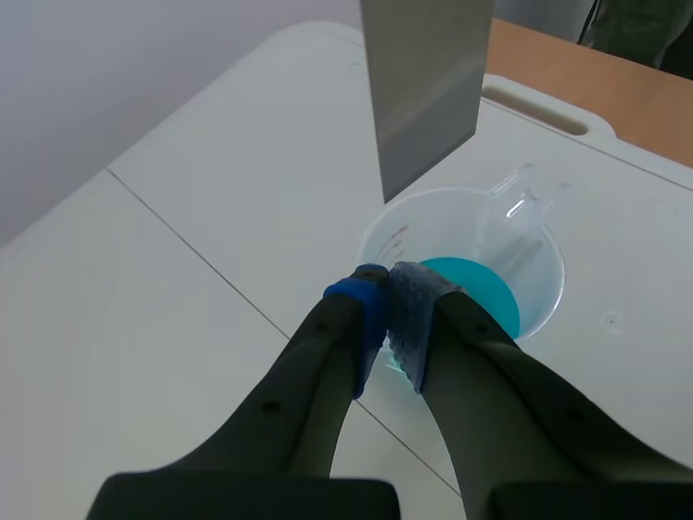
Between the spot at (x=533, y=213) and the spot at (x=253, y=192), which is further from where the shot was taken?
The spot at (x=253, y=192) is further.
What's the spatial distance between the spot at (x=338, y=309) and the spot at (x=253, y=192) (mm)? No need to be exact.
Approximately 278 mm.
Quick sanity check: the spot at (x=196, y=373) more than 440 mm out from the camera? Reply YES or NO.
NO
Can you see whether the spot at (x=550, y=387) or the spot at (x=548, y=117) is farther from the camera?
The spot at (x=548, y=117) is farther.
